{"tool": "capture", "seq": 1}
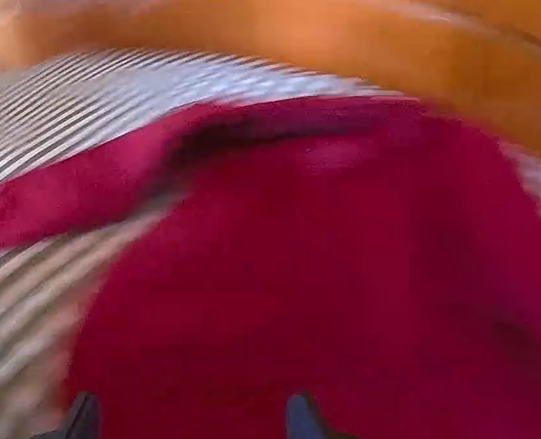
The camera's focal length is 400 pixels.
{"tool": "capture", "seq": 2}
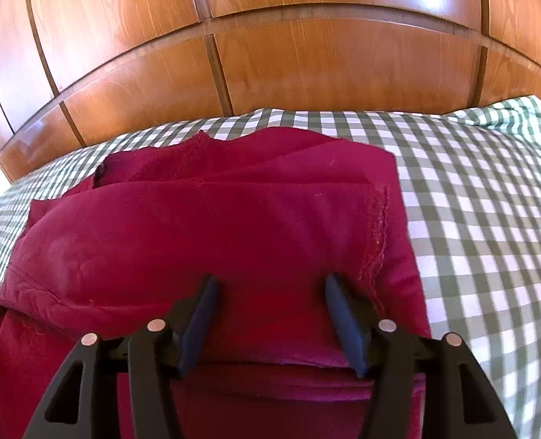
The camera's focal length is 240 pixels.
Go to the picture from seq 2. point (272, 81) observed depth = 0.288 metres
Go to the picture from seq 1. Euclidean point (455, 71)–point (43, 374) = 0.593 metres
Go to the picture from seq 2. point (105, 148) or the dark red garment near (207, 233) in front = the dark red garment near (207, 233)
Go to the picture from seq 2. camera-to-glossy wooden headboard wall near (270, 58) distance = 0.262 metres
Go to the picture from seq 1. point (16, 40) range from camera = 0.917 metres
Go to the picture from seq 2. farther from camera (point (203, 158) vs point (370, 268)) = point (203, 158)
